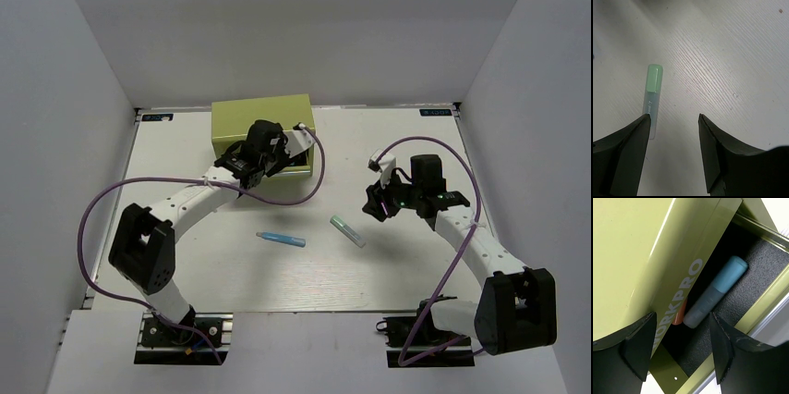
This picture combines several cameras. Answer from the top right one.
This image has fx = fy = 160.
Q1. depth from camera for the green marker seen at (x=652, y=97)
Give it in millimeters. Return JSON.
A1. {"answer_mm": 245}

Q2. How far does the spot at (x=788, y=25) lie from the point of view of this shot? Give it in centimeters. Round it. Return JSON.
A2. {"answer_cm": 27}

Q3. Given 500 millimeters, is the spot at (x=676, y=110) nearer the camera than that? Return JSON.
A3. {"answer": true}

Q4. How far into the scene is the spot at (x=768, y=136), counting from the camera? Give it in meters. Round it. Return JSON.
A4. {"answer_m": 0.26}

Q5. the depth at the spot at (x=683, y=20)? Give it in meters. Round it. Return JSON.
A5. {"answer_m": 0.27}

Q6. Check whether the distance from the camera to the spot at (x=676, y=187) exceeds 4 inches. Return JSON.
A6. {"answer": true}

